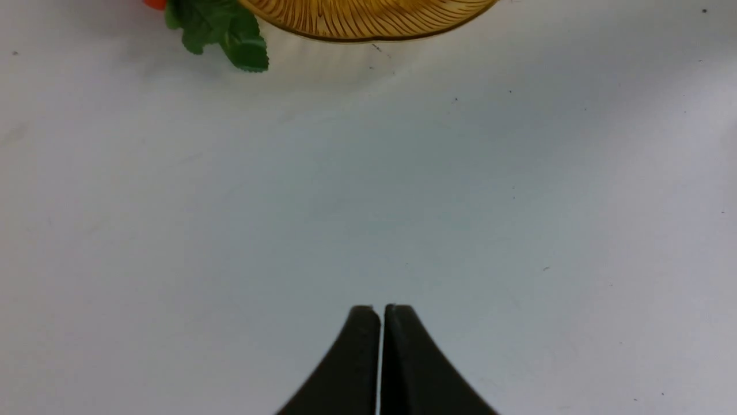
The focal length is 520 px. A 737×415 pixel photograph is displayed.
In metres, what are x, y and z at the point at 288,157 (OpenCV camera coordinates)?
(-0.052, -0.036, 0.328)

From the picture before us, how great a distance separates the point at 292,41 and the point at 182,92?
7.5 centimetres

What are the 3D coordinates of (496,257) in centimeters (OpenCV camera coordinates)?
(8.2, 2.9, 34.2)

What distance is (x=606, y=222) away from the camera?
0.348m

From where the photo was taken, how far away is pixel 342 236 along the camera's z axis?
1.089 feet

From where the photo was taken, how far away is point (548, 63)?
34.3 centimetres

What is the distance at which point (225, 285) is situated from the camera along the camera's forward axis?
12.82 inches

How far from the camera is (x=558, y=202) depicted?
0.345 m

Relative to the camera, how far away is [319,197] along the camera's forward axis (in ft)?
1.084

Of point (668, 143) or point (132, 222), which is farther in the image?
point (668, 143)

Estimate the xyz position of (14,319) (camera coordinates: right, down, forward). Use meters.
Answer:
(-0.215, 0.063, 0.314)

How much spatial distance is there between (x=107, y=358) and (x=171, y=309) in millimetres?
48

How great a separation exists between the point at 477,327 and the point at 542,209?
0.291 feet

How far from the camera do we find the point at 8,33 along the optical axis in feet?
1.025

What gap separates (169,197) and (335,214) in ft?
0.337

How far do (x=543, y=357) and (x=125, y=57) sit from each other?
0.326 metres

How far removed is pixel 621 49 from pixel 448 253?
0.585 ft

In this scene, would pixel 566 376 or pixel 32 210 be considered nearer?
pixel 32 210

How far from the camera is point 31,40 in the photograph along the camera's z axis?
0.314 m

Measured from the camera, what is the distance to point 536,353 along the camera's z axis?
34.6 centimetres

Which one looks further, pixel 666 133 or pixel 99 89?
pixel 666 133
